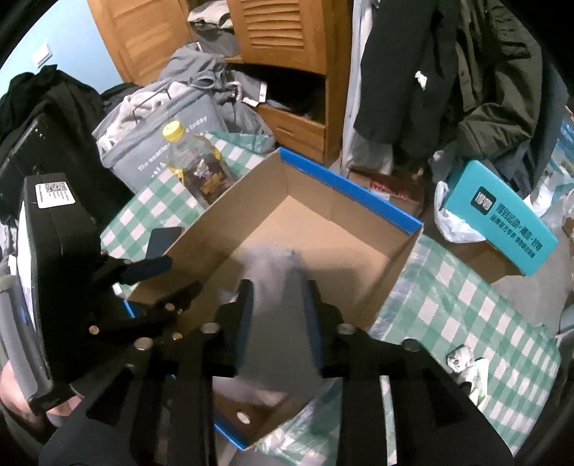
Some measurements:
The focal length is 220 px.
Input: How far does the camera sit from point (x=261, y=248)? Give it in inches.
Output: 13.9
Input: Looking from the camera, how much further away is point (x=455, y=182) than point (x=142, y=336)? Give it in inches.
Output: 9.7
Input: Where along the depth axis is point (x=370, y=252), counting from the camera? Give it in inches.
Output: 12.6
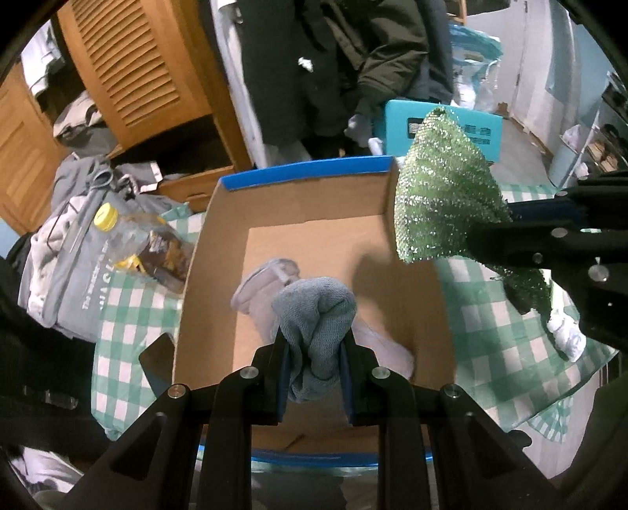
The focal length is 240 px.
Input: How far does the camera sit from point (x=373, y=298)? Give it in inches.
Output: 11.5
Input: Where along the depth axis is point (x=141, y=305), counting from the camera? Give it in inches.
Output: 13.4
